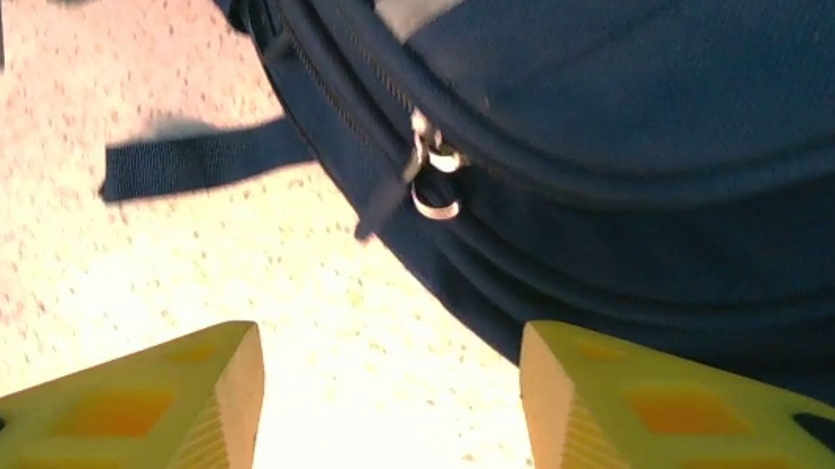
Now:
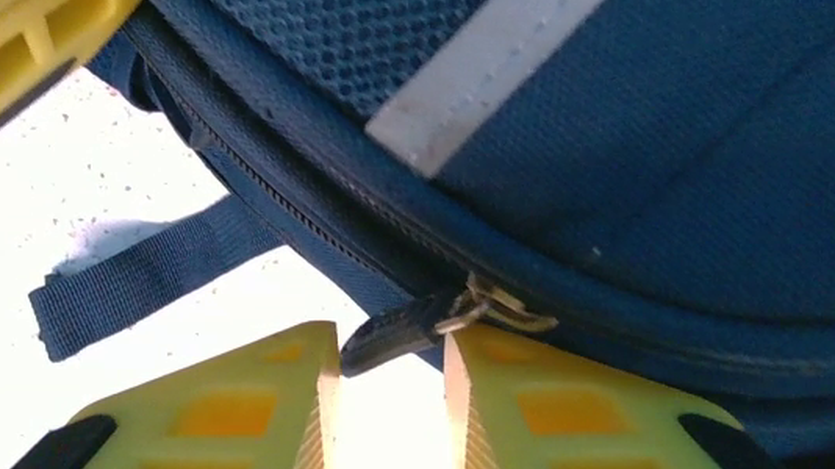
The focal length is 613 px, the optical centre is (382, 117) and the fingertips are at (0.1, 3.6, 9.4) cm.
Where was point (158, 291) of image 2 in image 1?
[203, 180]
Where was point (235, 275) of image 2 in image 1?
[266, 185]
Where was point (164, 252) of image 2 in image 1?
[216, 150]
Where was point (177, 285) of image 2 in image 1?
[218, 176]
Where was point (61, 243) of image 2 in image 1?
[138, 126]
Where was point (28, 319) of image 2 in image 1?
[95, 174]
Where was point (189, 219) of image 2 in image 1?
[242, 131]
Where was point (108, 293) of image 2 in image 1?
[164, 169]
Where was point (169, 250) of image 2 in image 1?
[220, 150]
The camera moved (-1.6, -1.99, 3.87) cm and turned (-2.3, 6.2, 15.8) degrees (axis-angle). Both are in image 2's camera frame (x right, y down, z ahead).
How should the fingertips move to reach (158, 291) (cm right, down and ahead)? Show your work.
In image 1: (203, 180)
Lens distortion: small
With the camera's turn undone = (203, 180) rotated by (2.3, -6.2, -15.8) degrees = (152, 214)
Disparity in y = 214 − 291 = -77 px
Pixels from centre = 214 − 117 = 97 px
Depth = (focal length × move down − pixels from centre × move ahead) / disparity = (613 × (-1.99) − 97 × 3.87) / (-77) = (-1219.87 − 375.39) / (-77) = -1595.26 / (-77) = 20.7 cm
Right of the camera = (x − centre x) × depth / focal length = (158 − 382) × 20.7 / 613 = -7.6 cm
Down from the camera = (y − centre y) × depth / focal length = (291 − 117) × 20.7 / 613 = 5.9 cm
Offset = (right, down, depth) − fingertips = (-7.6, 5.9, 20.7) − (0.1, 3.6, 9.4) = (-7.7, 2.3, 11.3) cm
Between the fingers? no
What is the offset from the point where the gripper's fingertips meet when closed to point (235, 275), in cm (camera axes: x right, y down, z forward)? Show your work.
In image 1: (266, 185)
Lens distortion: small
With the camera's turn undone = (266, 185) rotated by (2.3, -6.2, -15.8) degrees = (217, 201)
Disparity in y = 201 − 275 = -74 px
Pixels from centre = 201 − 117 = 84 px
Depth = (focal length × move down − pixels from centre × move ahead) / disparity = (613 × (-1.99) − 84 × 3.87) / (-74) = (-1219.87 − 325.08) / (-74) = -1544.95 / (-74) = 20.9 cm
Right of the camera = (x − centre x) × depth / focal length = (235 − 382) × 20.9 / 613 = -5.0 cm
Down from the camera = (y − centre y) × depth / focal length = (275 − 117) × 20.9 / 613 = 5.4 cm
Offset = (right, down, depth) − fingertips = (-5.0, 5.4, 20.9) − (0.1, 3.6, 9.4) = (-5.1, 1.8, 11.5) cm
Between the fingers? no
